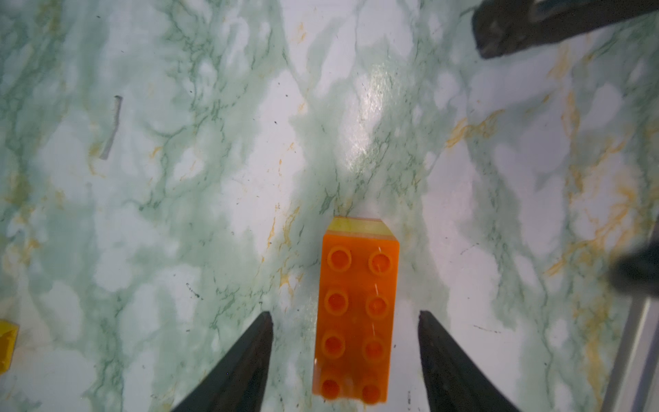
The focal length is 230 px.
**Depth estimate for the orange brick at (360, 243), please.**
The orange brick at (360, 243) sits about 9.0 cm away.

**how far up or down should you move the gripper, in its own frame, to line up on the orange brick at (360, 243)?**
The TCP, moving up or down in the end effector's frame to center on the orange brick at (360, 243), needs to go 3.1 cm up.

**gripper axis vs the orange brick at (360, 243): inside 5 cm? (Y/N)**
Y

